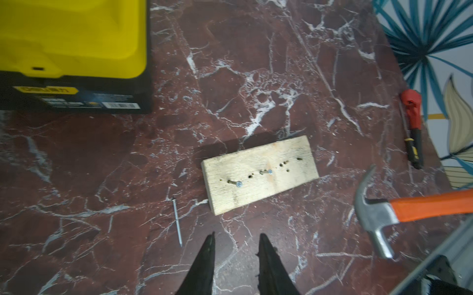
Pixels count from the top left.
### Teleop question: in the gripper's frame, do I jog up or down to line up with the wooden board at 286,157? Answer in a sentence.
Shift down.

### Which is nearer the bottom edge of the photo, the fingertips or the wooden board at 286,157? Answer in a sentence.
The fingertips are closer to the bottom edge than the wooden board at 286,157.

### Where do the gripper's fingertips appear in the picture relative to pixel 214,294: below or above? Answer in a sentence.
The gripper's fingertips appear above pixel 214,294 in the picture.

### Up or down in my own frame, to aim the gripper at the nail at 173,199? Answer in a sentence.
Shift down.

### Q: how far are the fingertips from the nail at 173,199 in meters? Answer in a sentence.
Distance is 0.199 m.

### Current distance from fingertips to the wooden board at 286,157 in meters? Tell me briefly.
0.222 m.

